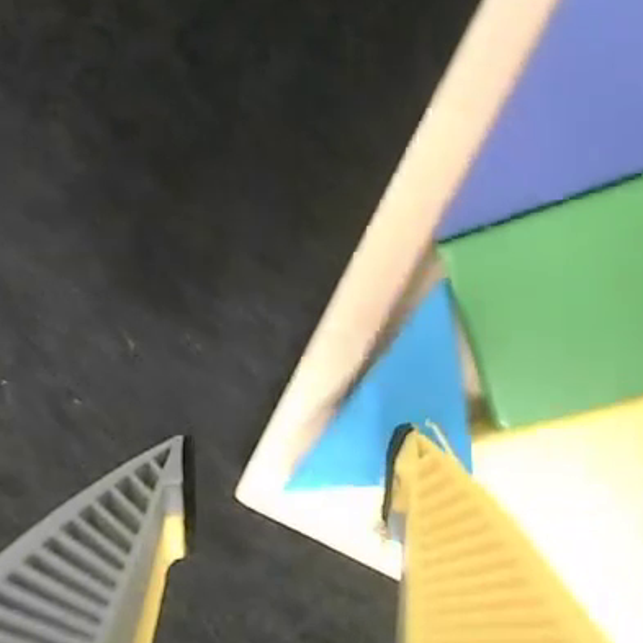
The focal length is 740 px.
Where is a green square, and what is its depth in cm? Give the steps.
Pixel: (573, 292)
Edge pixels: (551, 207), (615, 402)
Span in pixels = √((615 − 551)² + (402 − 207)²) = 205 px
True span ≈ 3.5 cm
Distance = focal length × true span / span in pixels = 740 × 3.5 / 205 = 12.6 cm
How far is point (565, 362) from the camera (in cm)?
12.8
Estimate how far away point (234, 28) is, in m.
0.124
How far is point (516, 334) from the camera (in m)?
0.128
